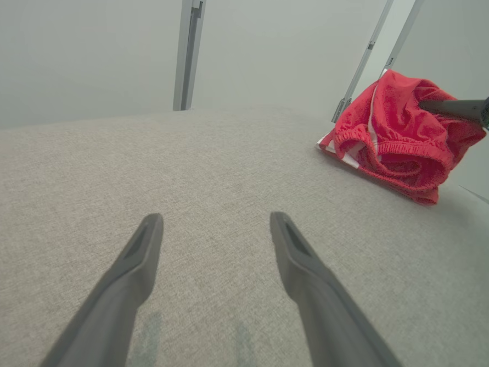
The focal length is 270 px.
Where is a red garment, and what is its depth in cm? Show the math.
Location: (408, 148)
Edges: (355, 100), (451, 169)
Size in the image = √((451 - 355)² + (169 - 100)²) = 118 px
Physical size ≈ 13.5 cm
Depth = focal length × physical size / size in the image = 270 × 13.5 / 118 = 30.9 cm
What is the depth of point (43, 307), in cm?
12.9
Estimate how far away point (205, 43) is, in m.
0.678
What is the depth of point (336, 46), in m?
1.003
